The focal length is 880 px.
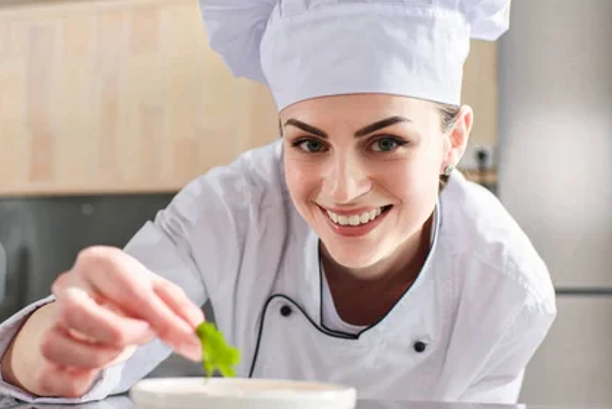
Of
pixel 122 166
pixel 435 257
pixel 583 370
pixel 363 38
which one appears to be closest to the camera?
pixel 363 38

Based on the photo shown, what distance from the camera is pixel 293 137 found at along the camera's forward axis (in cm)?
95

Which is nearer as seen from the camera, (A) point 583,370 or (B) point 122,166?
(A) point 583,370

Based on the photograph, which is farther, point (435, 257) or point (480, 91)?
point (480, 91)

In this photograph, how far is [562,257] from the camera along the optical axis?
1990 mm

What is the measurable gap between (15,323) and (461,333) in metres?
0.52

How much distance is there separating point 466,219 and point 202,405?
727 mm

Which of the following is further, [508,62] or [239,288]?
[508,62]

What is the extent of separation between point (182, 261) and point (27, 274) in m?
1.51

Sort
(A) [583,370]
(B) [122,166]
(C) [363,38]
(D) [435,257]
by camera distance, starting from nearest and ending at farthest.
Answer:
1. (C) [363,38]
2. (D) [435,257]
3. (A) [583,370]
4. (B) [122,166]

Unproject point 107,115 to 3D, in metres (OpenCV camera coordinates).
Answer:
(-0.52, -0.24, 2.30)

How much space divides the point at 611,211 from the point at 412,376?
1086 mm

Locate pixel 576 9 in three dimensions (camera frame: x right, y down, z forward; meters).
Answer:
(0.61, -0.44, 2.04)

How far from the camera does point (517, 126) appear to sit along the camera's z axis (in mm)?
2034

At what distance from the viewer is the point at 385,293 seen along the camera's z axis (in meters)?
1.12

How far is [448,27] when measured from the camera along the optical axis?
0.97m

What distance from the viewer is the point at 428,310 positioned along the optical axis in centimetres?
107

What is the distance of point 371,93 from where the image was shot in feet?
3.03

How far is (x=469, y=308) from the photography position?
1.07m

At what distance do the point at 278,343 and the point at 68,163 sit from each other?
4.63 ft

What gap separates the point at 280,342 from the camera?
1075 mm

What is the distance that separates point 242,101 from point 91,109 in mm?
428

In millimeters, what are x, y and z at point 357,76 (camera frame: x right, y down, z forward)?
(54, -132, 915)
